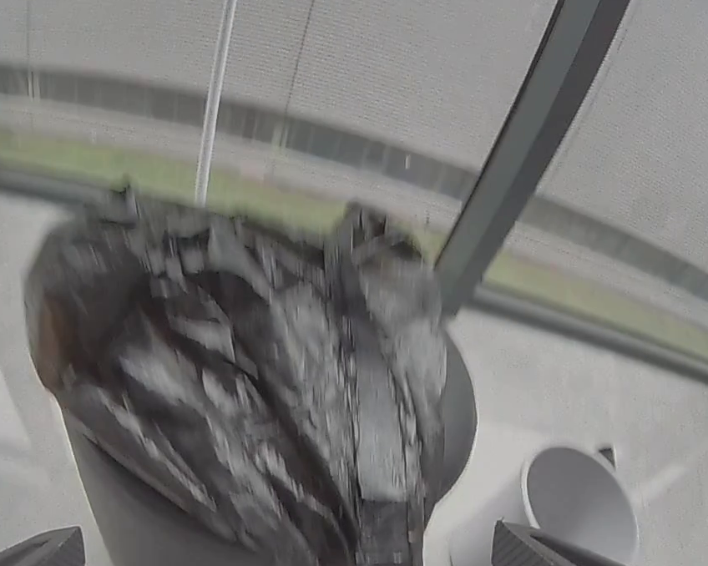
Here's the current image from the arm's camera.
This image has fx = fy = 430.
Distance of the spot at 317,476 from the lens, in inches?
The depth is 8.0 in.
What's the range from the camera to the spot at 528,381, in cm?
108.4 cm, roughly.
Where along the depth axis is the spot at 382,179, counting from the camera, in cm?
It's 108.7 cm away.
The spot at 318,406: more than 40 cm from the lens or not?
Nope
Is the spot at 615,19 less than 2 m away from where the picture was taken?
Yep
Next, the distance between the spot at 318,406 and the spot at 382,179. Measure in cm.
Just about 92.8 cm.
